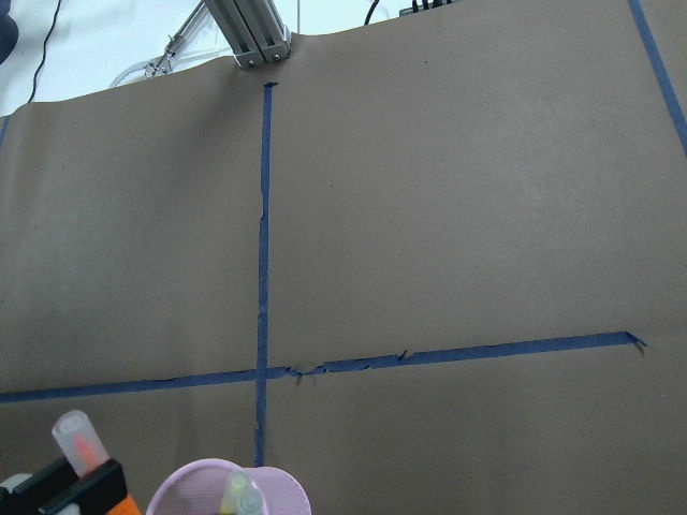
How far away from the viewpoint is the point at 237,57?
1.921 ft

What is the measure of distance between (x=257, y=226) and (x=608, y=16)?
41.9 centimetres

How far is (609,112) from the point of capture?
46.3 centimetres

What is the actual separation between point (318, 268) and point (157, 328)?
0.174m

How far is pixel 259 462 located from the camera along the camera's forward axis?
41.8cm

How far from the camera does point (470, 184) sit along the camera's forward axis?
470 millimetres

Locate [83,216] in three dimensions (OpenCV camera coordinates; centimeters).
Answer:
(-30.8, -4.7, 58.4)

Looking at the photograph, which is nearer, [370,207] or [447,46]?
[370,207]

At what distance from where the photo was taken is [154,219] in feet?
1.817

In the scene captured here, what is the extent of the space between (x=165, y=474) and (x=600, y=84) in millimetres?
540

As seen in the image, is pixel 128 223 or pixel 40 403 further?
pixel 128 223

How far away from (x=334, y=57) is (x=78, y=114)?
353 mm

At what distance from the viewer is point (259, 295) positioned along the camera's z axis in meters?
0.481

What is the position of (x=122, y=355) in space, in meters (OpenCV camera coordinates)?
(-0.221, 0.100, 0.495)

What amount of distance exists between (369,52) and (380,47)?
0.013m

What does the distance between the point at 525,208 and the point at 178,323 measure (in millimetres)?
348

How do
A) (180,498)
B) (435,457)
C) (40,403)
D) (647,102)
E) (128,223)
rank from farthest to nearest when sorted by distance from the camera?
(128,223), (40,403), (647,102), (435,457), (180,498)

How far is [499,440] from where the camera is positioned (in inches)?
14.90

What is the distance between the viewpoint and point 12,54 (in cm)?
94.0

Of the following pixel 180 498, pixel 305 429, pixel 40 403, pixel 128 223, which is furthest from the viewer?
pixel 128 223

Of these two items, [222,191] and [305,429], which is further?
[222,191]

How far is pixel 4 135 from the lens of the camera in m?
0.681

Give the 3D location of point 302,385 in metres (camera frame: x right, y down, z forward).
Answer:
(-0.037, 0.114, 0.435)
